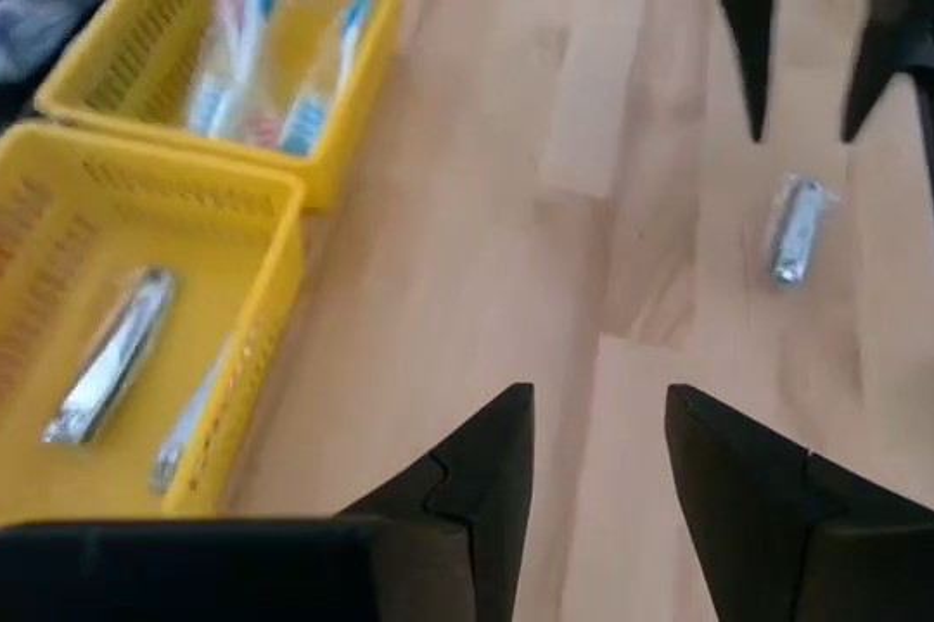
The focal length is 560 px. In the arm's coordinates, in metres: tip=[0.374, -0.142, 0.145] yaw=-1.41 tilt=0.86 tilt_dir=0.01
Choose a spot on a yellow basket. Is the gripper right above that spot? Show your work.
Yellow basket: pixel (116, 206)
Where the gripper would land: (519, 523)
Gap right in the picture ≈ -0.186 m
Gap up in the picture ≈ 0.122 m
Picture right, in the arm's axes = (cos(yaw), sin(yaw)) = (cos(-1.41), sin(-1.41)) = (0.160, -0.987)
Picture up, in the arm's axes = (-sin(yaw), cos(yaw)) = (0.987, 0.160)
Move = gap right × picture right + gap up × picture up = -0.186 × (0.160, -0.987) + 0.122 × (0.987, 0.160) = (0.091, 0.203) m
New position = tip + move = (0.374, -0.142) + (0.091, 0.203) = (0.465, 0.061) m
Length of the move = √(0.091² + 0.203²) = 0.222 m
Lined up (within 0.02 m)? 0.222 ≥ 0.02, so no
